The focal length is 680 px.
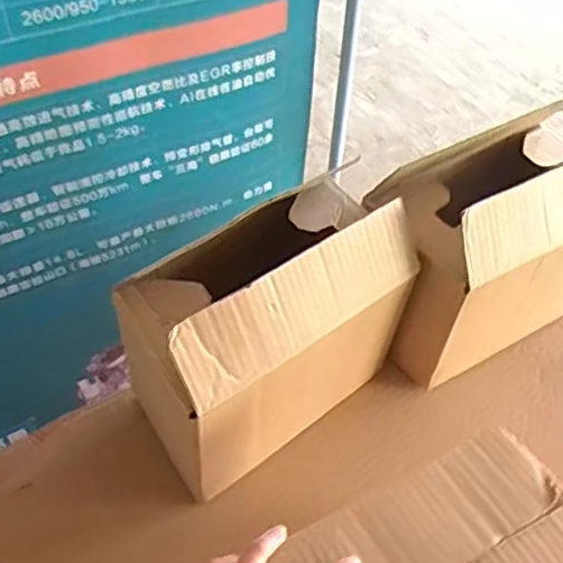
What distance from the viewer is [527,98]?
243.3cm

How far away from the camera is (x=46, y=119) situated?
29.37 inches

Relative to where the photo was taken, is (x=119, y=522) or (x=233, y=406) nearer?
(x=233, y=406)

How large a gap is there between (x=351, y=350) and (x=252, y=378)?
0.123 meters

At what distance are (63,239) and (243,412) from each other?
46.0cm

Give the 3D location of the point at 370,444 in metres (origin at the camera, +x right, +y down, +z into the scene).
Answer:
(0.083, 0.154, 0.632)

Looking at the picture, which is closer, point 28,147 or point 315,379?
point 315,379

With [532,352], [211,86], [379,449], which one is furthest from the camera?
[211,86]

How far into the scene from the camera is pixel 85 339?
1.019m

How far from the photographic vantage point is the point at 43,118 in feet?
2.441

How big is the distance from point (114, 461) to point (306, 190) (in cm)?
29.3

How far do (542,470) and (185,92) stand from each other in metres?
0.583

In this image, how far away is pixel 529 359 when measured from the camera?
2.307ft

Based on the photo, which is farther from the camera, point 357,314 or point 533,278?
point 533,278

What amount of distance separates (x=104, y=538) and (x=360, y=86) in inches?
76.06

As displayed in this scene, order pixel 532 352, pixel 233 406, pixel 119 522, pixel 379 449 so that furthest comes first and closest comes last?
pixel 532 352 → pixel 379 449 → pixel 119 522 → pixel 233 406

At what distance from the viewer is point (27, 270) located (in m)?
0.871

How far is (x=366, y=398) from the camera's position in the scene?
2.178 ft

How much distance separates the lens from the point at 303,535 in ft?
1.376

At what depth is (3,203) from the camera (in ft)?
2.598

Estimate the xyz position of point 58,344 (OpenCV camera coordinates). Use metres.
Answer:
(-0.331, 0.096, 1.003)

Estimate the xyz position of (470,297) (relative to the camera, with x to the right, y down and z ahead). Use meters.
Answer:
(0.155, 0.014, 0.559)

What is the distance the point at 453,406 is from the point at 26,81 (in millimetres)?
547
